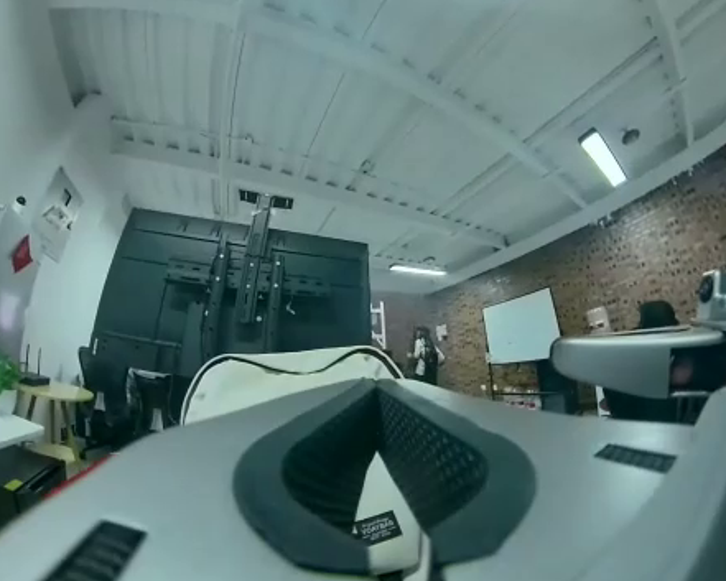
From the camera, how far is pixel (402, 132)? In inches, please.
76.2
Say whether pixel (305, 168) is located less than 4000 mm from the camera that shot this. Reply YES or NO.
YES
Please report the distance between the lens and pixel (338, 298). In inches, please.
45.5
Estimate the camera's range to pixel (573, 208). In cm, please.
301.1
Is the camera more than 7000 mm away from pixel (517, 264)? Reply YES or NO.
NO
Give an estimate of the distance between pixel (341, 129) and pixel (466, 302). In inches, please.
157.7
